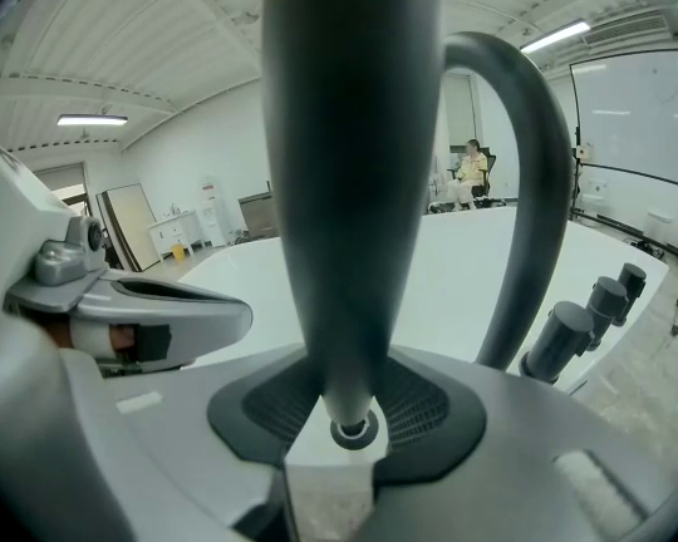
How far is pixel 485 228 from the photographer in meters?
0.703

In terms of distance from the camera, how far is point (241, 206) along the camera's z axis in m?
2.542

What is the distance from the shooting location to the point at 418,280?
790mm

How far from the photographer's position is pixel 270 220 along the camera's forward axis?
2694 millimetres

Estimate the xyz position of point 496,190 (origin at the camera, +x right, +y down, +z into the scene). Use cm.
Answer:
(298.1, -148.4, 274.8)

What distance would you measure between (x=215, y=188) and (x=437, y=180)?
155.30 inches

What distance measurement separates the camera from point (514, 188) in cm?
268.0

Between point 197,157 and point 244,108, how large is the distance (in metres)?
1.232

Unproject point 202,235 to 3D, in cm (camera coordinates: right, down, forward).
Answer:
(-274.9, -67.1, 335.8)

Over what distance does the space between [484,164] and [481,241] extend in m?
2.403

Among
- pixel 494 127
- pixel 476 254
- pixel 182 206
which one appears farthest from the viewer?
pixel 182 206

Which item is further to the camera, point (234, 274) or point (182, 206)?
point (182, 206)

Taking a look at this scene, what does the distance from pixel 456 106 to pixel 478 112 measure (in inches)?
17.13

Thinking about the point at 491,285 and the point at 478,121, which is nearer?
the point at 491,285

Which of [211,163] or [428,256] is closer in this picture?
[428,256]

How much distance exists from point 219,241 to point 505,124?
18.779 ft

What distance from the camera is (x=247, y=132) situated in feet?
8.299

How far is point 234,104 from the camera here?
7.494 ft

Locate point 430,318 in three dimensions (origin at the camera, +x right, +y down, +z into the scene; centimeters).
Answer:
(41.8, 22.4, 82.3)

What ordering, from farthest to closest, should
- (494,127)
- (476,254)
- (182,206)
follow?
(182,206) → (494,127) → (476,254)

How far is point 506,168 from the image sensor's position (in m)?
2.530

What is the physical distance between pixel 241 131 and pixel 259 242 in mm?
3066

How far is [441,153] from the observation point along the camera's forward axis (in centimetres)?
264.5
